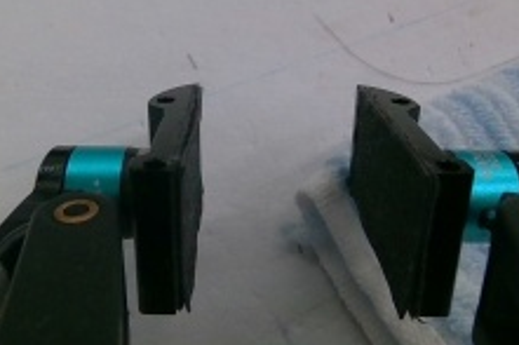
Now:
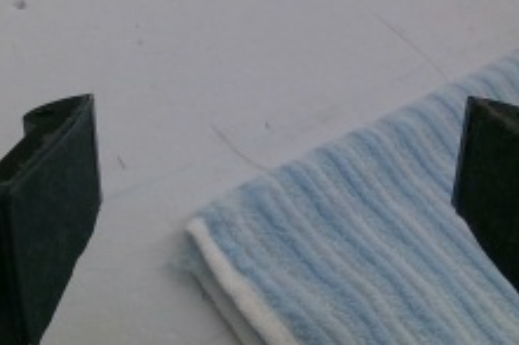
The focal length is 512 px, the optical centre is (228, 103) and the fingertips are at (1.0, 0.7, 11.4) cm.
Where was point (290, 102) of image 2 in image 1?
out of view
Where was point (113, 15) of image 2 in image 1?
out of view
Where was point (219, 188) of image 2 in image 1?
[323, 101]
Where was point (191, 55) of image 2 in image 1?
out of view
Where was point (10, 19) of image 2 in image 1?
out of view
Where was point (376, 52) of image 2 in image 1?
out of view
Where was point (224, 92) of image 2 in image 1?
out of view
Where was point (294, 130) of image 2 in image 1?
[429, 25]
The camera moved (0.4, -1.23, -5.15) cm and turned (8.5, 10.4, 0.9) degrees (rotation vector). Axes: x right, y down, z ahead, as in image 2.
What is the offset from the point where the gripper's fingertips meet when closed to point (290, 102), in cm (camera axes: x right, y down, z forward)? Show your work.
Same point in image 1: out of view, so can't triangulate
Estimated depth ~ 23.3 cm
Right of the camera = (x - centre x) * depth / focal length = (290 - 228) * 23.3 / 512 = 2.8 cm
Down from the camera = (y - centre y) * depth / focal length = (102 - 103) * 23.3 / 512 = 0.0 cm
Offset = (right, down, depth) - fingertips = (2.8, 0.0, 23.3) - (1.0, 0.7, 11.4) = (1.8, -0.7, 11.9) cm
Between the fingers? no
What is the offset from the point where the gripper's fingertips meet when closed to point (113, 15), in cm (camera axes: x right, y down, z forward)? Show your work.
Same point in image 1: out of view, so can't triangulate
Estimated depth ~ 24.9 cm
Right of the camera = (x - centre x) * depth / focal length = (113 - 228) * 24.9 / 512 = -5.6 cm
Down from the camera = (y - centre y) * depth / focal length = (15 - 103) * 24.9 / 512 = -4.3 cm
Offset = (right, down, depth) - fingertips = (-5.6, -4.3, 24.9) - (1.0, 0.7, 11.4) = (-6.6, -5.0, 13.5) cm
Between the fingers? no
